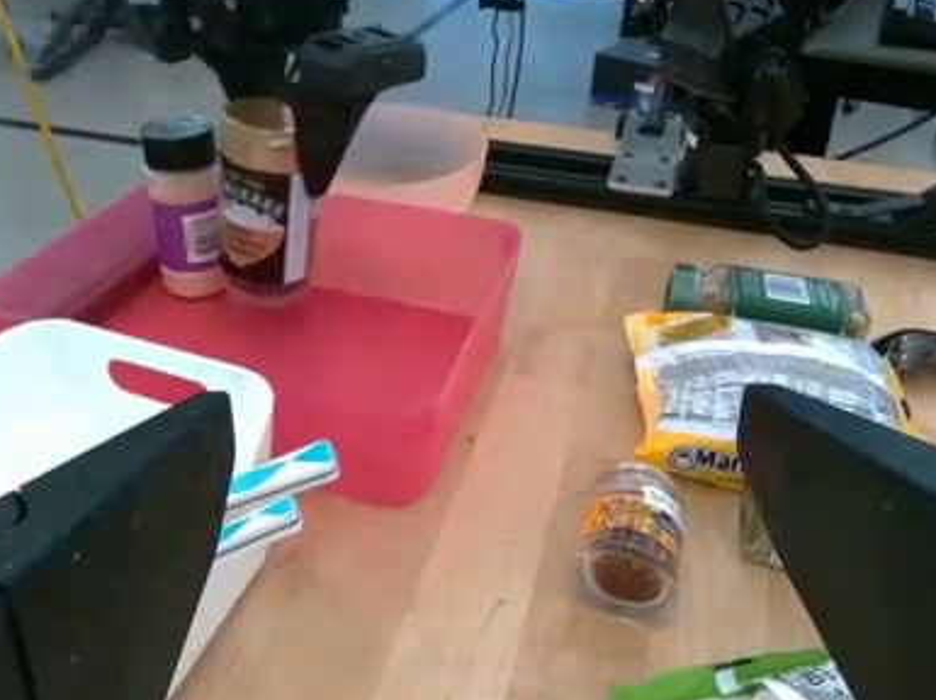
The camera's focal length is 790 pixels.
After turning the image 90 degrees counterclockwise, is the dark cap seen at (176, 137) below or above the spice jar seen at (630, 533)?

below

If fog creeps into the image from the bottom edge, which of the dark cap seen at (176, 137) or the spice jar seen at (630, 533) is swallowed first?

the spice jar

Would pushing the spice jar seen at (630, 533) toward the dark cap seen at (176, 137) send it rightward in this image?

no

